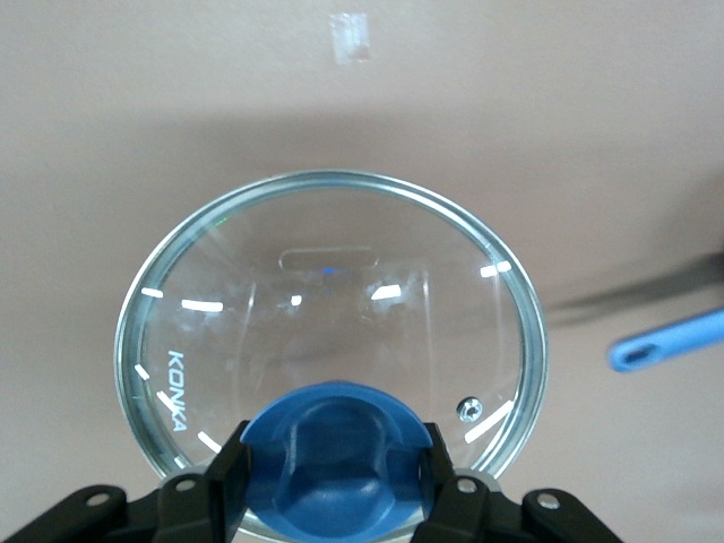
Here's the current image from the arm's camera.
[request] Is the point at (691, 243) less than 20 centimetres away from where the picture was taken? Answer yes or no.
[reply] No
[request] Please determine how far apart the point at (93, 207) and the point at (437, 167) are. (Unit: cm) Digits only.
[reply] 26.9
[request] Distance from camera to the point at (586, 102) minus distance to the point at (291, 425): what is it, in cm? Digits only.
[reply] 19.3
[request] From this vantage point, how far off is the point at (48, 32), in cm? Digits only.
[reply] 28.1
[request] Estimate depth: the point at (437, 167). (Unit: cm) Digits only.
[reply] 35.1
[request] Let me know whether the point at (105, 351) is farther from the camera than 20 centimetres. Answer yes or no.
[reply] Yes
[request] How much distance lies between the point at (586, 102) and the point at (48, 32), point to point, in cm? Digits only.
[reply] 38.3
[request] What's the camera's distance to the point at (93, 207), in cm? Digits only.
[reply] 33.4
